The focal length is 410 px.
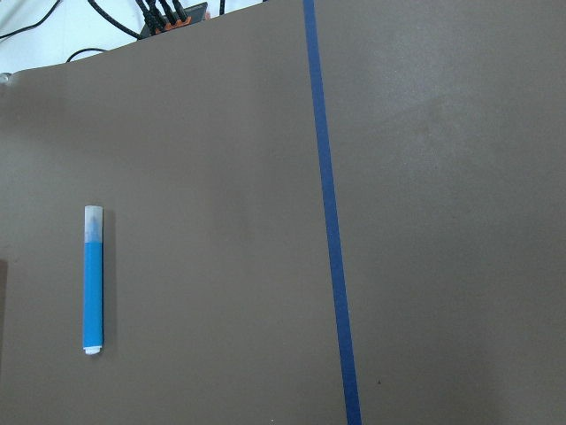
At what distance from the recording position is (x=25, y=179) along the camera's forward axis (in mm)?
434

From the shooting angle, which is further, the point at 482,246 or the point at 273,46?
the point at 273,46

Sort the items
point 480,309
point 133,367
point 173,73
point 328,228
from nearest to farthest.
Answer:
point 480,309 < point 328,228 < point 133,367 < point 173,73

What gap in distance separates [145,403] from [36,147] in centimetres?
29.2

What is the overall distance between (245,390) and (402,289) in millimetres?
144

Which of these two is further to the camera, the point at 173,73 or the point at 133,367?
the point at 173,73

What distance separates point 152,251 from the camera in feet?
1.211

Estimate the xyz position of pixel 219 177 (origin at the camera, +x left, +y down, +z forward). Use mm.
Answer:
(57, -30, 366)

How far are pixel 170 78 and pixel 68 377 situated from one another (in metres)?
0.296

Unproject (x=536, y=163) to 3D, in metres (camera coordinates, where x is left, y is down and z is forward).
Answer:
(-0.182, -0.034, 0.292)

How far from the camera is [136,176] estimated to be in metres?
0.392

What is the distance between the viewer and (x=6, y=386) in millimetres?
383

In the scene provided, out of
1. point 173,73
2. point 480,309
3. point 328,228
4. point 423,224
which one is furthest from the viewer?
point 173,73

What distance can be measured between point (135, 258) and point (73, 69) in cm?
23.4

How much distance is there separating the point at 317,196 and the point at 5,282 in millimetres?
329

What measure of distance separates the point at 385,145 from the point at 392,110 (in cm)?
3.1

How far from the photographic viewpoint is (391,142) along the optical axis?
327mm

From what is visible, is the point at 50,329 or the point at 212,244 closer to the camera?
the point at 212,244

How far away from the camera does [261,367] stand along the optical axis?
1.041 feet

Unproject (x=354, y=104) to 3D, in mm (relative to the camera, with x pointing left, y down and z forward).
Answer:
(-60, -90, 343)

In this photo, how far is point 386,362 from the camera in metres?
0.292

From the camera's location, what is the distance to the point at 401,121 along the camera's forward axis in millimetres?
328

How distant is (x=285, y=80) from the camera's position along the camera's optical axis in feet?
1.207
